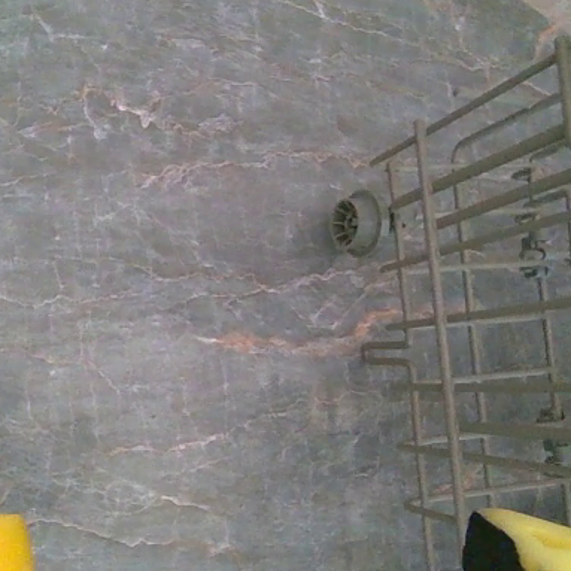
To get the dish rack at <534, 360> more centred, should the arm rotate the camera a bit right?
Yes.
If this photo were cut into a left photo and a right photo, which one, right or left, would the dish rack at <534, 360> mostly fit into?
Right.
